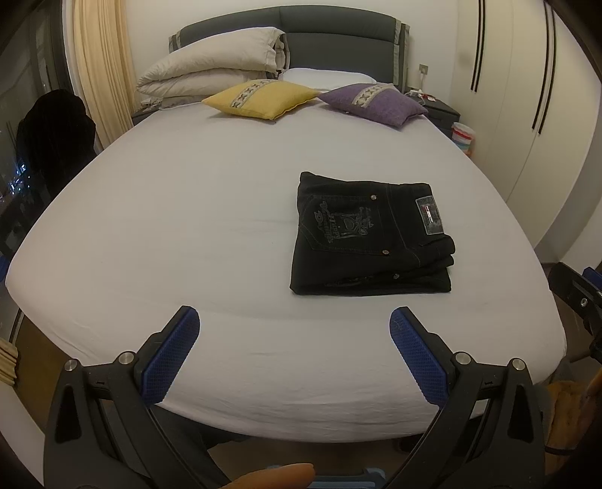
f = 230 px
From this vantage point, how far off is point (320, 203) (m)? I'd say 0.382 meters.
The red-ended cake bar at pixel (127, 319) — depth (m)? No red-ended cake bar in view, so I can't say.
At which pixel can you see a bed, and how far away, in m? (196, 211), 0.470 meters
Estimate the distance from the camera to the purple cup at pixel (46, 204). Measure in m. There isn't a purple cup in this view.
Estimate the distance from the camera to point (452, 309). Measure in m. Estimated at 0.303 meters.
Where in the image do you see any pants, and how far from the camera (in m)? (371, 235), 0.352 meters
